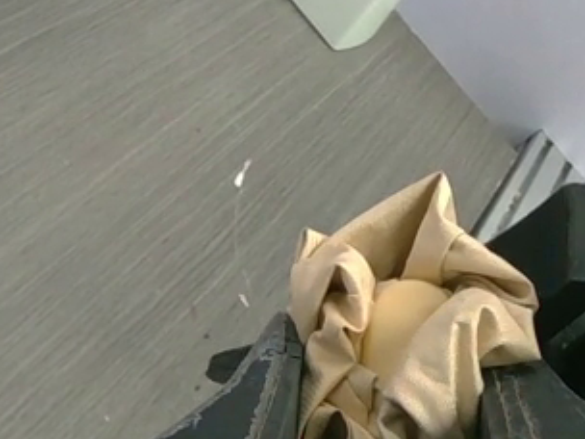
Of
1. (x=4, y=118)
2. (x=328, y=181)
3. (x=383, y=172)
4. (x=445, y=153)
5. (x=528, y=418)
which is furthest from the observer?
(x=445, y=153)

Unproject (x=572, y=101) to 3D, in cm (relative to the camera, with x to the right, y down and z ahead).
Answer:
(26.3, -11.1, 75.1)

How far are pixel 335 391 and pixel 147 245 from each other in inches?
14.26

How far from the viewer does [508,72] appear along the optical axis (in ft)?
2.522

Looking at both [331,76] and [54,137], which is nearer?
[54,137]

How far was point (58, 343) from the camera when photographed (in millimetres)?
418

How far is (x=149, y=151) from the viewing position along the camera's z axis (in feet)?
1.660

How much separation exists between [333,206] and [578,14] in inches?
12.22

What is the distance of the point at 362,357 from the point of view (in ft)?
0.412

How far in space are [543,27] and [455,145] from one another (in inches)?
5.68

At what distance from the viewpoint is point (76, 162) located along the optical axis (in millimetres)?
473

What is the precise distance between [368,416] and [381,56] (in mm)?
604

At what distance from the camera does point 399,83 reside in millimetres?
692

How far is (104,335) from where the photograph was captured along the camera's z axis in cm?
43.4

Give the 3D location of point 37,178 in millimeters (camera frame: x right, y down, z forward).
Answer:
(-129, -21, 455)

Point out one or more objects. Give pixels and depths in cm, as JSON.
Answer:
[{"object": "umbrella", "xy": [405, 328], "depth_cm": 12.7}]

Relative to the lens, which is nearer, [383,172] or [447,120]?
[383,172]

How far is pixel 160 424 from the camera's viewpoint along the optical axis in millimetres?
427
